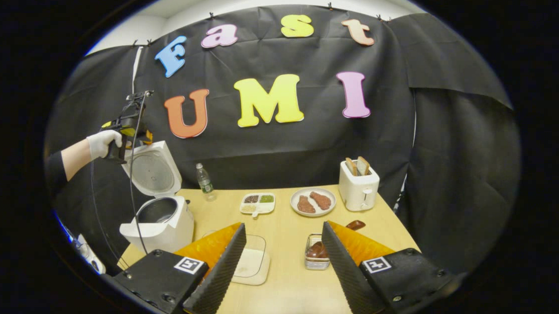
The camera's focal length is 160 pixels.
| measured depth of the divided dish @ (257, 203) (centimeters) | 71.0 |
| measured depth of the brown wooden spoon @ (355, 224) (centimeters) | 48.1 |
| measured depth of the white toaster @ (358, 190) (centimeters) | 52.8 |
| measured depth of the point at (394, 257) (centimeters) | 5.5 |
